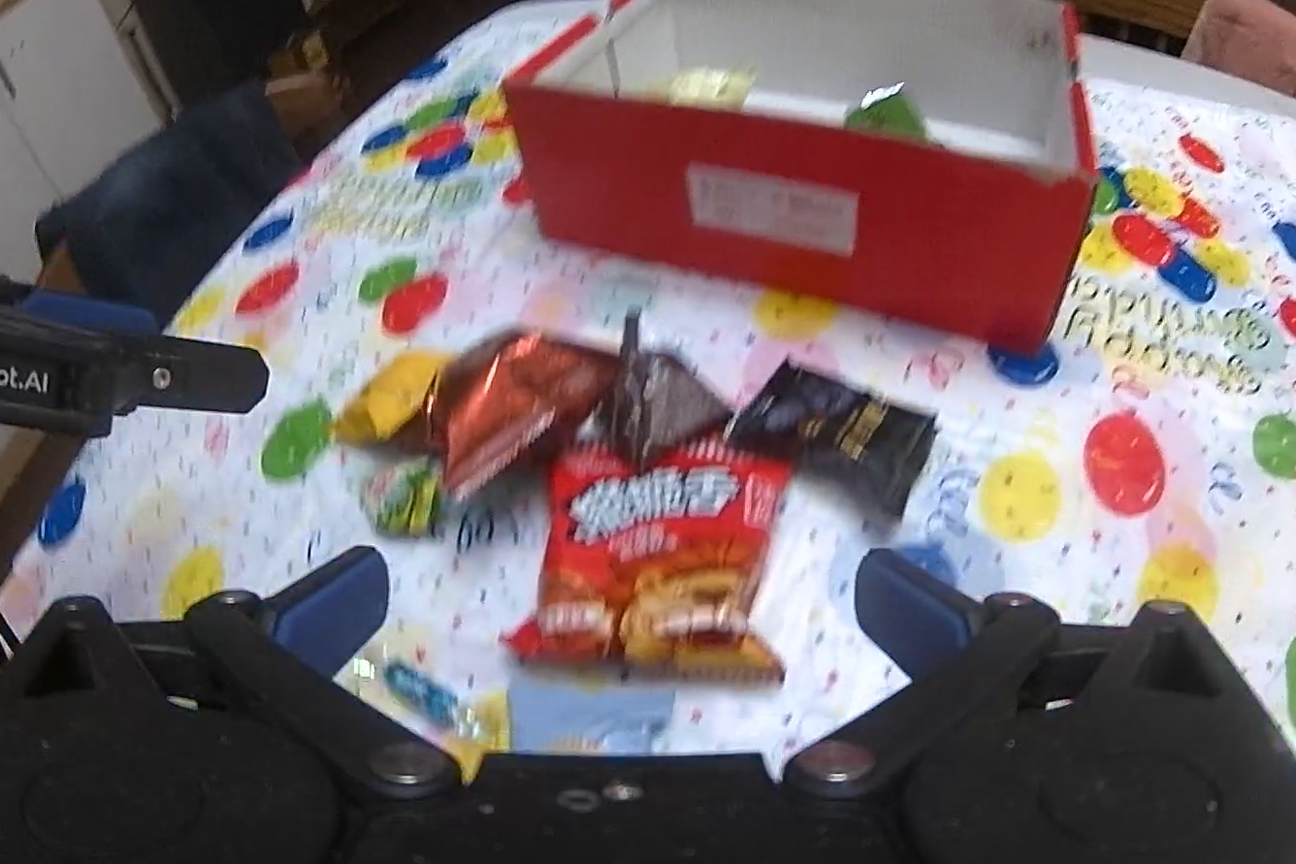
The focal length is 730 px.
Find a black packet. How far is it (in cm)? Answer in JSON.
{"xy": [836, 434], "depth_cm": 27.1}
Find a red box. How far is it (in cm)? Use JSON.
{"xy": [797, 211], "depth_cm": 31.4}
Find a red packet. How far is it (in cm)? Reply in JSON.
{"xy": [666, 560], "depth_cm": 24.8}
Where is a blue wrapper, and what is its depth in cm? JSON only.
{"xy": [589, 716], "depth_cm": 23.4}
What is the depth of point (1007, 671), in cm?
6.9
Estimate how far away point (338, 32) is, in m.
2.320
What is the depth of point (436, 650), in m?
0.269
